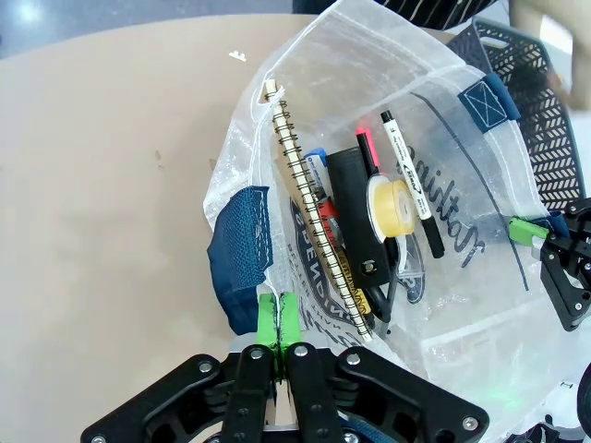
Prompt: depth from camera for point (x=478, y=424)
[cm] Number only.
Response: 6.7

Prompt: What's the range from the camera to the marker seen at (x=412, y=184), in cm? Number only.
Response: 27.3

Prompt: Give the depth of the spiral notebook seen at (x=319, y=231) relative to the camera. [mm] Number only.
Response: 239

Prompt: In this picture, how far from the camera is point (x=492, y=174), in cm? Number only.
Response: 23.9

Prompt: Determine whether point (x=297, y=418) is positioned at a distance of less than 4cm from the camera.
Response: no

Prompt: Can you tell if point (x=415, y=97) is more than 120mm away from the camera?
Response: yes

